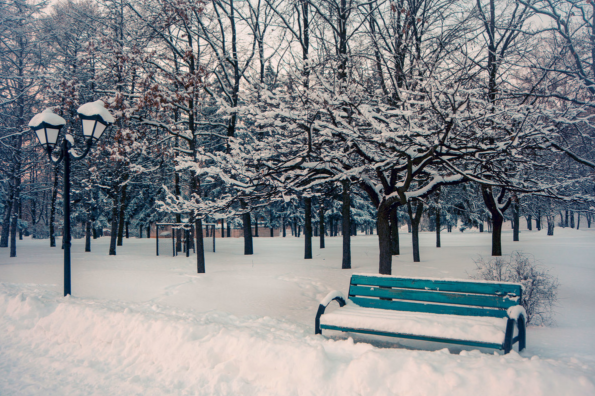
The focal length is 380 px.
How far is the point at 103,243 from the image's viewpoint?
30.8m

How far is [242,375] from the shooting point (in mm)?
3901

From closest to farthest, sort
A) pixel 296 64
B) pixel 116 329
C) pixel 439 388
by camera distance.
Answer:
pixel 439 388 → pixel 116 329 → pixel 296 64

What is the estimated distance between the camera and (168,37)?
13.7 meters

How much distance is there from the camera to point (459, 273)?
12.7 meters

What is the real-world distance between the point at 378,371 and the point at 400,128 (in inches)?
162

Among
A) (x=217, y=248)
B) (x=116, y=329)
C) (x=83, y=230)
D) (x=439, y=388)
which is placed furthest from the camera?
(x=83, y=230)

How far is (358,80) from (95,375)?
7.31 m

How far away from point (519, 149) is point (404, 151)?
2.05 metres

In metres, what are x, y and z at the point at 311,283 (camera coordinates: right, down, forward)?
(0.41, 2.45, 10.77)

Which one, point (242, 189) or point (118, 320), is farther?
point (242, 189)

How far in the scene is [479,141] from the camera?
7.19m

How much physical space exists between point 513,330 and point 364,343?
167 centimetres

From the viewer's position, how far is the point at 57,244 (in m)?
30.3

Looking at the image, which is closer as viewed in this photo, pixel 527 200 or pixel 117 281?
pixel 117 281

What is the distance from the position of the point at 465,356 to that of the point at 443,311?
4.93 ft

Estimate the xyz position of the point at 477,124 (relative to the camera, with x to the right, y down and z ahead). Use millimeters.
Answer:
(3463, -1427, 7280)

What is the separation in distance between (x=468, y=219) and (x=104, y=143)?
27.0 metres

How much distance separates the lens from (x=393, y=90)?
26.3 ft

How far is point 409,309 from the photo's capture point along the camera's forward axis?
17.5ft

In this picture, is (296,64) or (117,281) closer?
(296,64)

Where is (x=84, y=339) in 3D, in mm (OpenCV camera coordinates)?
(-2908, 1935, 5145)

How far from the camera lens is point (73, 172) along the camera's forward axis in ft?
75.5
